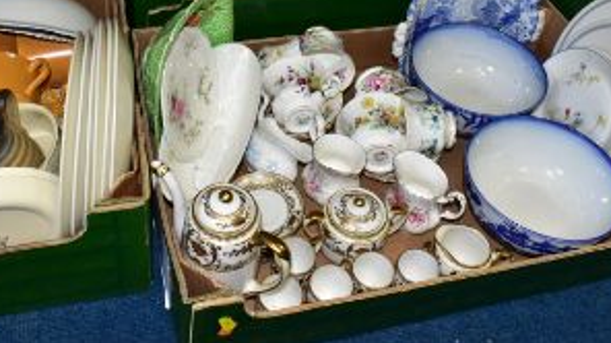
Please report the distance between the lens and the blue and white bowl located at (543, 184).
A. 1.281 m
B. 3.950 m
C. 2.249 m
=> A
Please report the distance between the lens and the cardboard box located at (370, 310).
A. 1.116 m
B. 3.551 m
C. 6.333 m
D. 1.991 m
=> A
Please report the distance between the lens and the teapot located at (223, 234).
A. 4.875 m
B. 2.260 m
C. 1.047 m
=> C
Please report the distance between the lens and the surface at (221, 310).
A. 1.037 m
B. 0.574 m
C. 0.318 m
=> A
